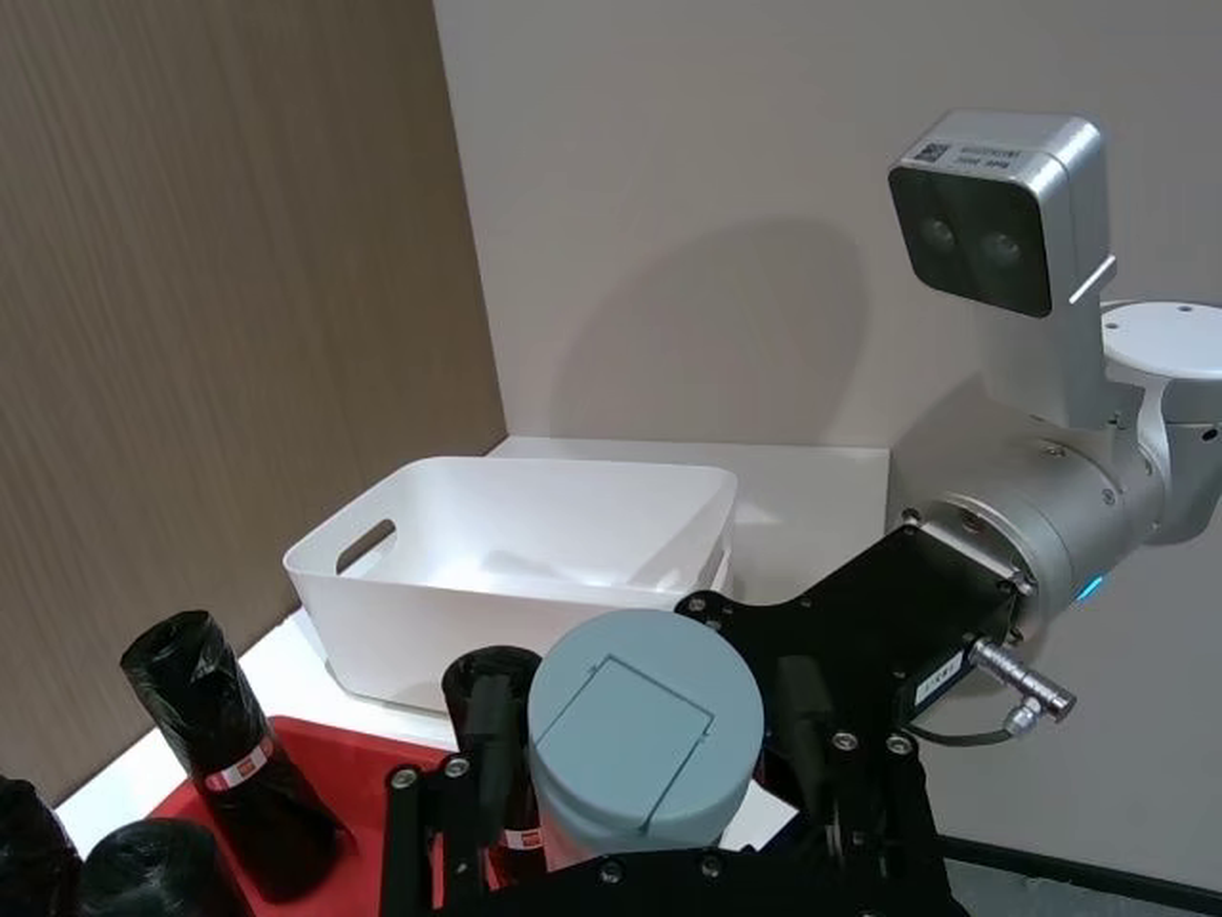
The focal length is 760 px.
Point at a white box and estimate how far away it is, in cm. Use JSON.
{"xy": [506, 549], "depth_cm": 68.3}
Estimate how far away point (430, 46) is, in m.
0.817
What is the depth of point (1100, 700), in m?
0.904
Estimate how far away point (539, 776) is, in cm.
16.1
